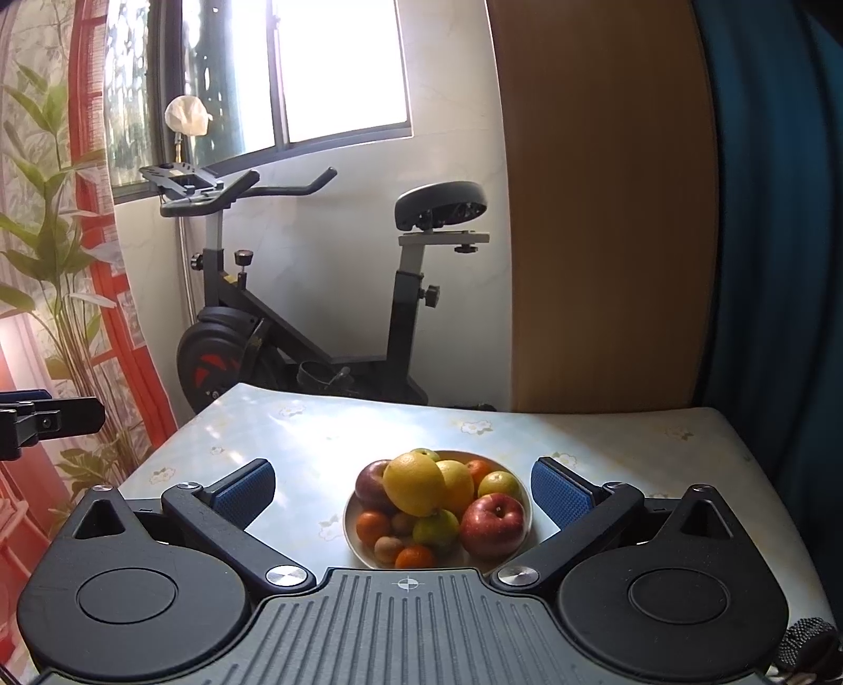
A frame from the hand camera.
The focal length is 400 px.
How wide must the gripper open to fit around the yellow fruit at 414,481? Tell me briefly. About 5.2 cm across.
Report the depth value at the cream plate at 458,557. Tell me briefly. Somewhere near 35.0 cm.
